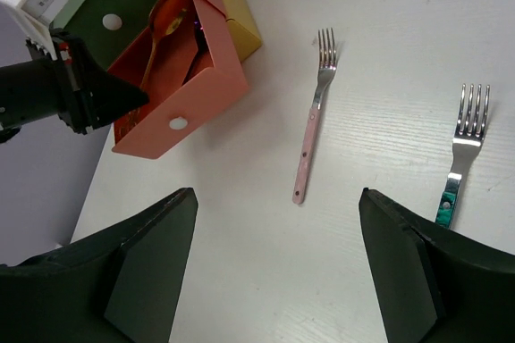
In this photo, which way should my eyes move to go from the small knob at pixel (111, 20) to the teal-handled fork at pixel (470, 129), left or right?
right
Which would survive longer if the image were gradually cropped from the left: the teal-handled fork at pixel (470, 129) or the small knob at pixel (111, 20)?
the teal-handled fork
